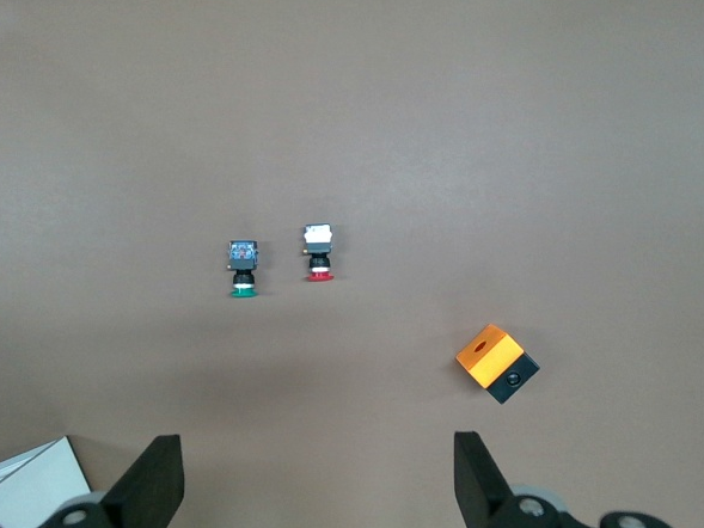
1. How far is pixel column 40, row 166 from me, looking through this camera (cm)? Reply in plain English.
The distance between the lens and pixel column 40, row 166 is 65 cm.
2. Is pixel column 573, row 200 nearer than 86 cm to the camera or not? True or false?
true
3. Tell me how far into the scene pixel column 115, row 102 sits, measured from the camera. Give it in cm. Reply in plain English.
Measured from the camera, pixel column 115, row 102 is 65 cm away.
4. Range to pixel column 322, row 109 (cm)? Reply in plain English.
The photo places pixel column 322, row 109 at a depth of 65 cm.
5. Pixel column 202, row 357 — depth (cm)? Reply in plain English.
In camera coordinates, pixel column 202, row 357 has a depth of 67 cm.
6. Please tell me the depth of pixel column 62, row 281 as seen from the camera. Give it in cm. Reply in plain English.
Pixel column 62, row 281 is at a depth of 66 cm.
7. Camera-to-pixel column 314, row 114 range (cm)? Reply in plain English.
The range from the camera to pixel column 314, row 114 is 65 cm.
